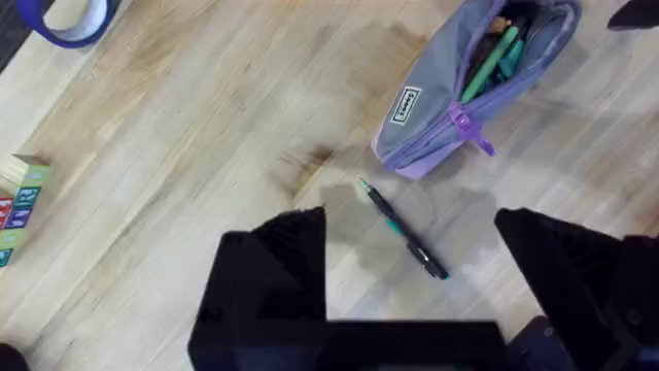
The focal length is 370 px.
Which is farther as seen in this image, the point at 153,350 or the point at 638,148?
the point at 153,350

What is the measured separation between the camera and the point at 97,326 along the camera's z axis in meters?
0.485

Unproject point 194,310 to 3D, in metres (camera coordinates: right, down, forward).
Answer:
(-0.164, 0.150, 0.466)

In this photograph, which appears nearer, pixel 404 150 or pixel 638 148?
pixel 404 150

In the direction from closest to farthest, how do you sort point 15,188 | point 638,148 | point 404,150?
point 404,150 → point 638,148 → point 15,188

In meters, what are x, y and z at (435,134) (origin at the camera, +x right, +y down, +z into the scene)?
(0.097, -0.049, 0.334)

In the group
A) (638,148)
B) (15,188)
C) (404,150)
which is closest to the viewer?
(404,150)

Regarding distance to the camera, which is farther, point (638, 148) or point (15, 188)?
point (15, 188)

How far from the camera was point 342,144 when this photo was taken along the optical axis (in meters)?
0.438

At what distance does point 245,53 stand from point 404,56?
0.618ft

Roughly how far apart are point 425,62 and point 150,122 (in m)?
0.337

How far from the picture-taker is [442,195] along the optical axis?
42.3 cm

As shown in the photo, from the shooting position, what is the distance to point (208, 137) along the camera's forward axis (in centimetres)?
46.0

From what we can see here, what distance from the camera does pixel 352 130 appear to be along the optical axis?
436mm

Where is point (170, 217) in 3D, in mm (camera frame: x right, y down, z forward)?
(-195, 36, 469)

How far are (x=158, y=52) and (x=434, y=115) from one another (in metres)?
0.350

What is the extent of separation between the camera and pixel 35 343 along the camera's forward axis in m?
0.498

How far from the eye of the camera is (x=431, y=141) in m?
0.340

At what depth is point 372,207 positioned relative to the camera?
1.422 feet

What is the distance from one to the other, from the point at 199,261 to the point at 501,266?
0.355 metres

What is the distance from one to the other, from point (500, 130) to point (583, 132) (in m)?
0.084

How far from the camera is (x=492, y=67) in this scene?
0.350 metres

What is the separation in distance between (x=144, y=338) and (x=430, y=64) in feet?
1.536
